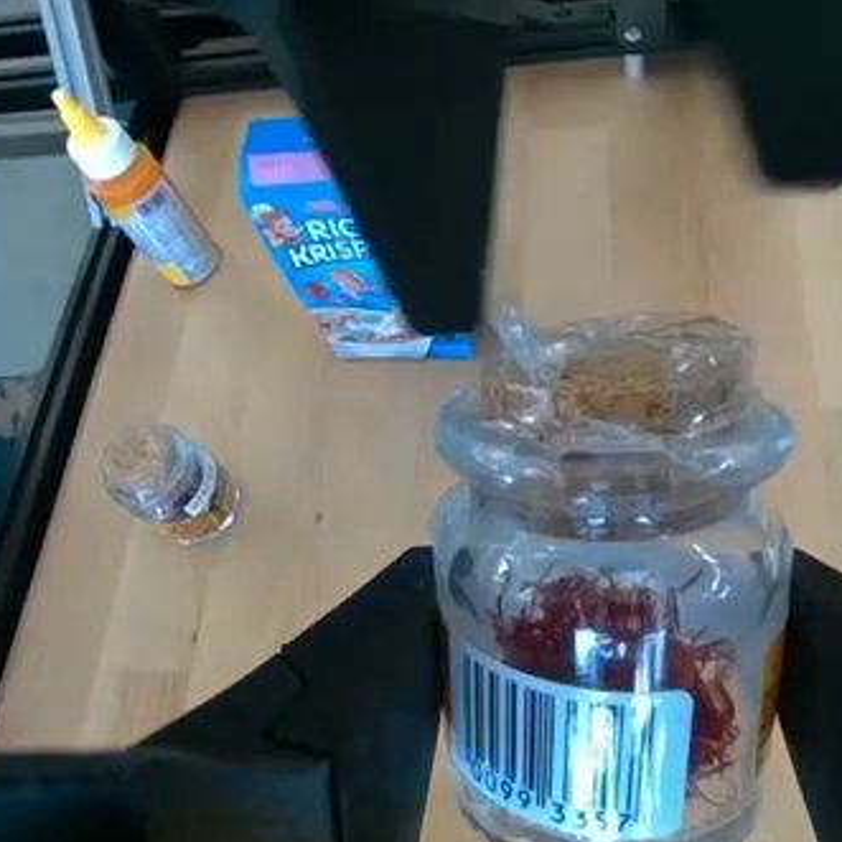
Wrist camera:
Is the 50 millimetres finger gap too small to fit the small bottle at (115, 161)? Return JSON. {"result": false}
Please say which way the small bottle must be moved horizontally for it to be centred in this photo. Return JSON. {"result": "right"}
